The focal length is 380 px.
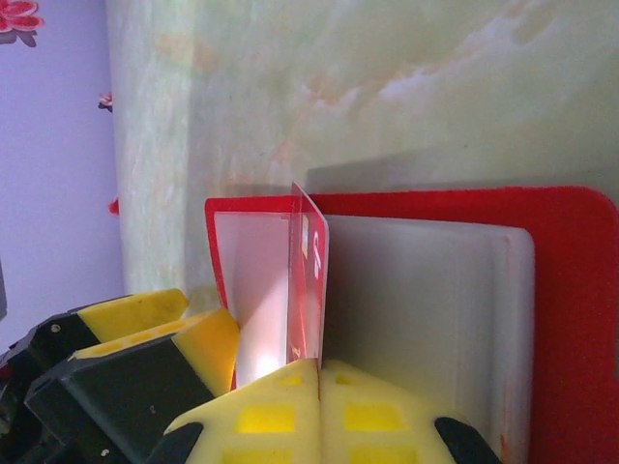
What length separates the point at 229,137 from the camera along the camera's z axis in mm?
183

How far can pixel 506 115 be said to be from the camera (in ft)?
0.232

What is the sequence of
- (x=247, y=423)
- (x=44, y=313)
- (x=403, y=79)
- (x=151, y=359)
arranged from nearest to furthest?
(x=247, y=423) → (x=403, y=79) → (x=151, y=359) → (x=44, y=313)

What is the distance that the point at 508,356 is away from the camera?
0.069 meters

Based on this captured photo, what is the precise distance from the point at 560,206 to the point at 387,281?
43 mm

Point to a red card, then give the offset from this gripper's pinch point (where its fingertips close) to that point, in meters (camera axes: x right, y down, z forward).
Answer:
(311, 280), offset (-0.002, -0.022, 0.018)

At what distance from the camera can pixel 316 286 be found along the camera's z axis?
105 mm

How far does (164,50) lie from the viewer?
27.8 cm

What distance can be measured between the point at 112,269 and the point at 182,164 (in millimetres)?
436

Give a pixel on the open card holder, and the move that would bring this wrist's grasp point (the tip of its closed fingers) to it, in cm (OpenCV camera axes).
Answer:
[571, 319], offset (4.1, -2.2, -3.1)

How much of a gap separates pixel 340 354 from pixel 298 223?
0.044 meters

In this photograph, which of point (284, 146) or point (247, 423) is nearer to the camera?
point (247, 423)

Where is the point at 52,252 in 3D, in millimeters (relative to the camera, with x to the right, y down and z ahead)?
(-393, 31, 564)

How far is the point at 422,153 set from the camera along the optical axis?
0.088 meters

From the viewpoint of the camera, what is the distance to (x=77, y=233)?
58.4 cm

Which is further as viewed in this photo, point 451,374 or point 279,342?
point 279,342

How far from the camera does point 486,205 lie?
0.073 metres

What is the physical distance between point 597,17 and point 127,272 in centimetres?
53.7

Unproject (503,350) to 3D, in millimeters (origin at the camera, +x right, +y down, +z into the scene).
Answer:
(35, 22, 69)
